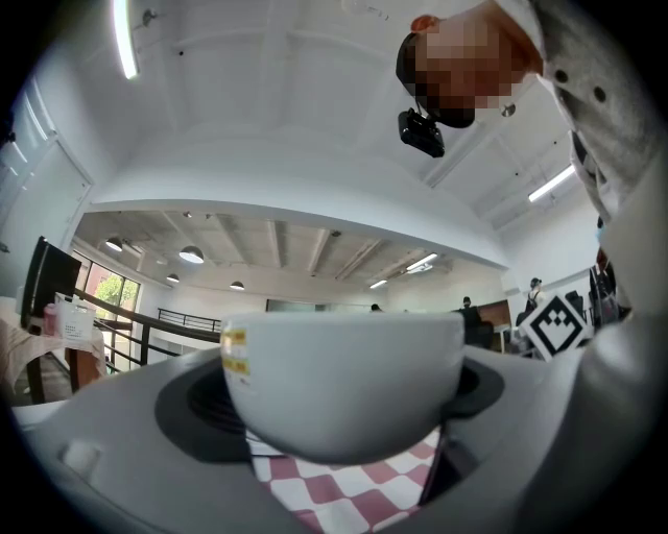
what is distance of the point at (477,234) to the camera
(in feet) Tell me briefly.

Its depth is about 8.8ft.

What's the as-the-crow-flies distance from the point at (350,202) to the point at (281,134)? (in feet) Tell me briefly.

The distance is about 5.3ft.

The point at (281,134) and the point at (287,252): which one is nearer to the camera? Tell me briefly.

The point at (281,134), I think.

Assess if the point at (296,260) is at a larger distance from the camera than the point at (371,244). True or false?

True

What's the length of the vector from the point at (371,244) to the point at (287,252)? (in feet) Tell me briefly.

Estimated: 10.2ft.

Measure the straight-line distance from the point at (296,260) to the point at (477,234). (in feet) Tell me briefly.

Around 19.5ft.

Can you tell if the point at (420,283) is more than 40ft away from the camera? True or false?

False

